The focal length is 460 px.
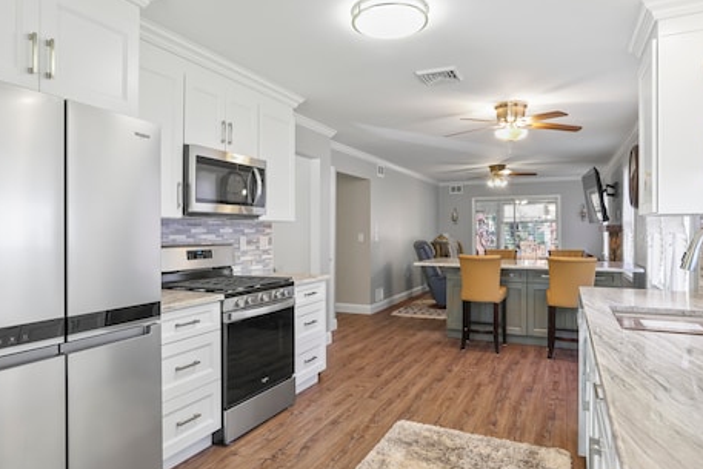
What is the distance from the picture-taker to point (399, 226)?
8379 mm

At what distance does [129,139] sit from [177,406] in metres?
1.38

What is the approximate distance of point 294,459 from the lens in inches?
103

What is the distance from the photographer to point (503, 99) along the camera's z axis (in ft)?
13.2

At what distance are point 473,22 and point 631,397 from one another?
2.17 metres

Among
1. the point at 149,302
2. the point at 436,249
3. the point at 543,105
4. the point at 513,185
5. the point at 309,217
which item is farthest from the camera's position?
the point at 513,185

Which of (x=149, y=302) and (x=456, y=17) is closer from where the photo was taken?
(x=149, y=302)

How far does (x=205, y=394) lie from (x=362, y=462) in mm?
941

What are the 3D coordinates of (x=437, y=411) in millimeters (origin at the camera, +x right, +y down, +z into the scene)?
(601, 1232, 3265)

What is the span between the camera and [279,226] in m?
4.82

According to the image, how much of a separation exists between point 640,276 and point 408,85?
275cm

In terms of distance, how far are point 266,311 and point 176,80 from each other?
1558 mm

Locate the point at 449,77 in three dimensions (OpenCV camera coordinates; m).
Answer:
(0.74, -1.18, 3.45)

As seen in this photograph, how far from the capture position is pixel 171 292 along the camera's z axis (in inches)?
107

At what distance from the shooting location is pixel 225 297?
2678 millimetres

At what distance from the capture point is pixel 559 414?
10.6 ft

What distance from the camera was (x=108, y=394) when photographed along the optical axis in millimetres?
1868

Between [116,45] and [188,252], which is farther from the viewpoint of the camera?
[188,252]

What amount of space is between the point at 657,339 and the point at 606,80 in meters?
2.64

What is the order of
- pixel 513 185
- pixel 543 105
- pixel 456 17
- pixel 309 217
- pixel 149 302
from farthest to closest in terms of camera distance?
1. pixel 513 185
2. pixel 309 217
3. pixel 543 105
4. pixel 456 17
5. pixel 149 302

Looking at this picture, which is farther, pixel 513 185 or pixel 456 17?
pixel 513 185

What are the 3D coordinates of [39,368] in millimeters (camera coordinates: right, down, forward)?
(-1083, 462, 1610)

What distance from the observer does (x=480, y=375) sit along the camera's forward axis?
408 centimetres
